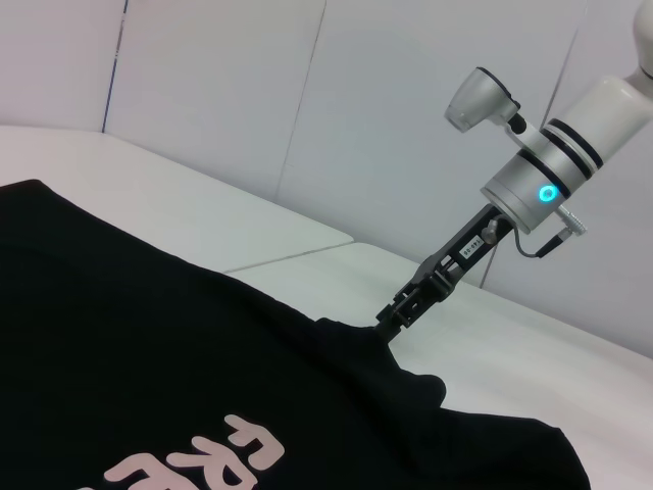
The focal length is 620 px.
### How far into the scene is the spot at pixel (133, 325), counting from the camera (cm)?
50 cm

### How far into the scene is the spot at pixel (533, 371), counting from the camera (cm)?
68 cm

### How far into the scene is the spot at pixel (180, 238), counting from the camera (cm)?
75 cm

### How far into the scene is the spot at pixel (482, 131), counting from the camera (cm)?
92 cm

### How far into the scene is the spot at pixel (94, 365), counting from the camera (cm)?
43 cm

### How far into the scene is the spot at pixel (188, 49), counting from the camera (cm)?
110 cm

